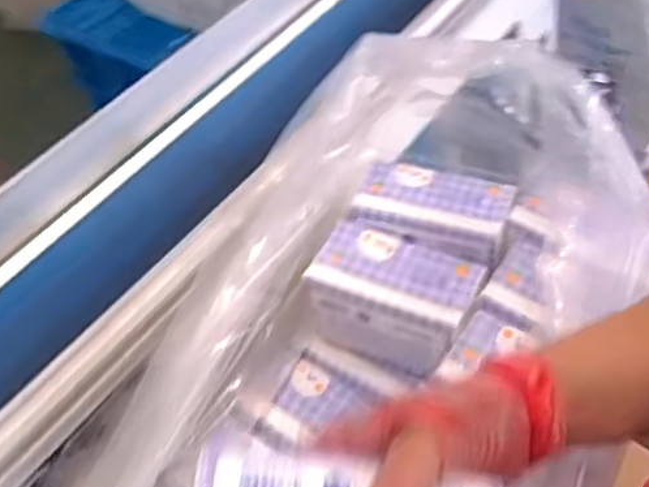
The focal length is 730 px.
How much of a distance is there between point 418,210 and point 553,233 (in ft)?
0.339

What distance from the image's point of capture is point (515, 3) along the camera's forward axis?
0.846m

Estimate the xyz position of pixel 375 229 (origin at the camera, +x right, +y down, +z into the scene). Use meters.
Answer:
(0.040, -0.011, 0.558)

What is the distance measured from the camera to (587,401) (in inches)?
13.03

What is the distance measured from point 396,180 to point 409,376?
154mm

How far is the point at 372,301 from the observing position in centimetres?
52.1

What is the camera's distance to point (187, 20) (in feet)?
4.818

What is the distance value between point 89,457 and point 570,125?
391 millimetres

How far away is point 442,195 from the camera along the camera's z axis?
565mm

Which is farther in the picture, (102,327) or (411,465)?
(102,327)

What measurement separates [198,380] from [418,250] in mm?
172

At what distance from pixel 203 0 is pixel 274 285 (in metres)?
1.007

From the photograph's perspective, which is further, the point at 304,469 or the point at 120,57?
the point at 120,57

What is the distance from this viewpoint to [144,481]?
469 millimetres

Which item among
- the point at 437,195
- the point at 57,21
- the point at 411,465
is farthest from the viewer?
the point at 57,21

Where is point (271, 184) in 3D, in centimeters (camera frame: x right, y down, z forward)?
(-3.6, -4.3, 52.6)

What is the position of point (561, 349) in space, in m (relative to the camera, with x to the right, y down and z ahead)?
(0.114, 0.051, 0.346)

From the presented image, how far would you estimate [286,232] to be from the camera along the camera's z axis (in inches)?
20.21

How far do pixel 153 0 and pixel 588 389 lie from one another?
4.593 ft

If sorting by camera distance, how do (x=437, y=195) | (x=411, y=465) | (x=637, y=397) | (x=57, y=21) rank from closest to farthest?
(x=411, y=465) → (x=637, y=397) → (x=437, y=195) → (x=57, y=21)

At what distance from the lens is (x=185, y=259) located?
20.14 inches

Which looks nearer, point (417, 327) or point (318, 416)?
point (417, 327)

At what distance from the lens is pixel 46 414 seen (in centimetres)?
48.7
